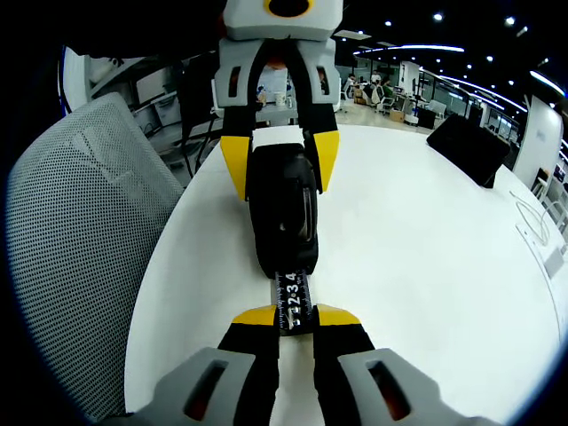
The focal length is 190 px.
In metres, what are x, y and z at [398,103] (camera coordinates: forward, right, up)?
(3.598, 2.720, 2.920)

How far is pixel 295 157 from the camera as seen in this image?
113 mm

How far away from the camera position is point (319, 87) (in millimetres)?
113

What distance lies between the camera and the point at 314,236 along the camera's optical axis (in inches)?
4.97

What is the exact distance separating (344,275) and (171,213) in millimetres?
241

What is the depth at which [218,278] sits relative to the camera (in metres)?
0.145

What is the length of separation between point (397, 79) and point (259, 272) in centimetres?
622.5

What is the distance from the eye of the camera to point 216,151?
1.173 ft

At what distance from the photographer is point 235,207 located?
214 mm

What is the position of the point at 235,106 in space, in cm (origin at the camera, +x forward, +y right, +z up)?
(11.0, -3.9, 7.6)

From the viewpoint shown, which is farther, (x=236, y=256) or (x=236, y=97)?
(x=236, y=256)

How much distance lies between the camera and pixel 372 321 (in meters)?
0.112

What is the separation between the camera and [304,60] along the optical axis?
10.3cm

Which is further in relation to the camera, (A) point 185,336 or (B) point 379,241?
(B) point 379,241

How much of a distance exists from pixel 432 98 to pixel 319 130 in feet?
20.447

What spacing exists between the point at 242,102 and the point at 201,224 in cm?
14.0

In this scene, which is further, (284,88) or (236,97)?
(284,88)

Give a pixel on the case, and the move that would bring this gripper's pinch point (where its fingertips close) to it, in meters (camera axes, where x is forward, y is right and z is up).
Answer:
(284,209), offset (-0.014, -0.008, 0.067)
